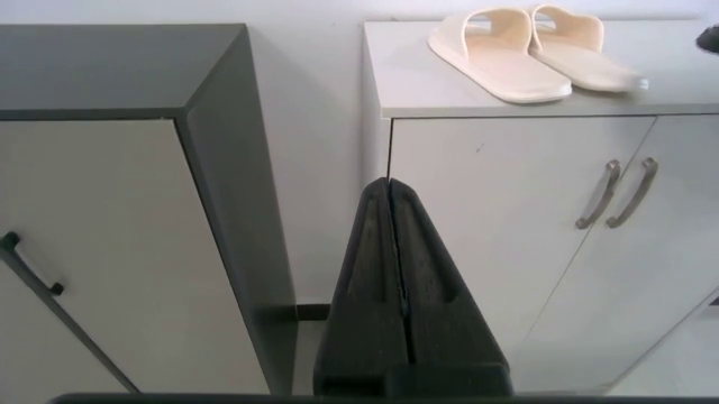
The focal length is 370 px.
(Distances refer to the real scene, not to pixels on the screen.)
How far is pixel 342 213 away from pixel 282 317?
164 mm

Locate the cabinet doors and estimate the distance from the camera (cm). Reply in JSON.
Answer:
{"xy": [493, 213], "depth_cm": 29.5}

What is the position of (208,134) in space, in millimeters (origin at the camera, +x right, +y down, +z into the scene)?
(-105, -51, 253)

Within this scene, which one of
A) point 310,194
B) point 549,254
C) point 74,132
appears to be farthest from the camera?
point 310,194

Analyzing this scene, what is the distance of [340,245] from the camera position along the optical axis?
0.560m

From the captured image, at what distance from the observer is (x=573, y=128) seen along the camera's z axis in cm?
25.4

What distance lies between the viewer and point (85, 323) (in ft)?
1.140

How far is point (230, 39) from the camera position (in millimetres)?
315

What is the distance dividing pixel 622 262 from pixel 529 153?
0.181 meters

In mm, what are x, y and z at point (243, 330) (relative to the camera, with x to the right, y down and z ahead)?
(-116, 124, 367)

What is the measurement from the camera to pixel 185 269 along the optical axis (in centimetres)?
30.9

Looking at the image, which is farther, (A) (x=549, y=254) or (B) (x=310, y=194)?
(B) (x=310, y=194)

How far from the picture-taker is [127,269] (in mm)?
306

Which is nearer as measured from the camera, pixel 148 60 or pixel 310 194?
pixel 148 60

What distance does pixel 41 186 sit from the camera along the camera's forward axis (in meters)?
0.251

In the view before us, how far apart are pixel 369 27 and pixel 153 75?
0.199m

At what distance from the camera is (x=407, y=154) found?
257mm

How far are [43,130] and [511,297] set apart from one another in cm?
40.1
